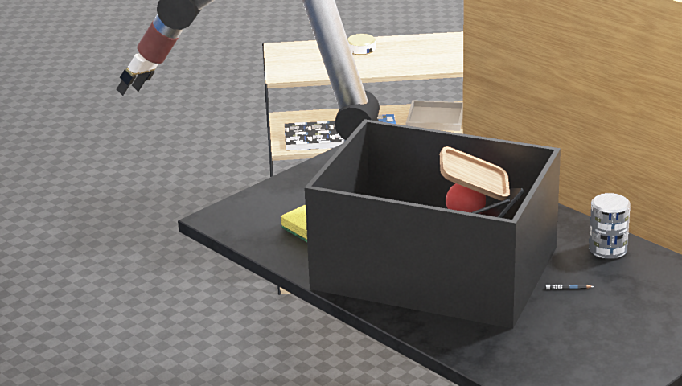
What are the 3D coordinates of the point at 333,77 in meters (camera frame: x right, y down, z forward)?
(-0.016, -0.242, 3.060)

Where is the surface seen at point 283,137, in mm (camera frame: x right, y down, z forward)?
(-172, -167, 4365)

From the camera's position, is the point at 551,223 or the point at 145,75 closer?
the point at 551,223

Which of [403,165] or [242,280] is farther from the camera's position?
[242,280]

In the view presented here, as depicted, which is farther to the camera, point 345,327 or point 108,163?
point 108,163

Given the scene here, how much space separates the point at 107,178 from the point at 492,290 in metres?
2.819

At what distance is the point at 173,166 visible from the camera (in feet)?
17.265

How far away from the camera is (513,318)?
262.5cm

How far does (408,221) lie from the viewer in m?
2.613

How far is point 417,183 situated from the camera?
2.920 meters

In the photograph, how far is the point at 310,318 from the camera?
4366 mm

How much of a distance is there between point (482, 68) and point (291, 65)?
90.2cm

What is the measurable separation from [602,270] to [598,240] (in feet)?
0.197

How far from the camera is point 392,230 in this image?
2.636 metres

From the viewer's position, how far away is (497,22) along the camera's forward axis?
3.406 metres

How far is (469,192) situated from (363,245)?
232 mm

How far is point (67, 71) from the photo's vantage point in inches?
237.47
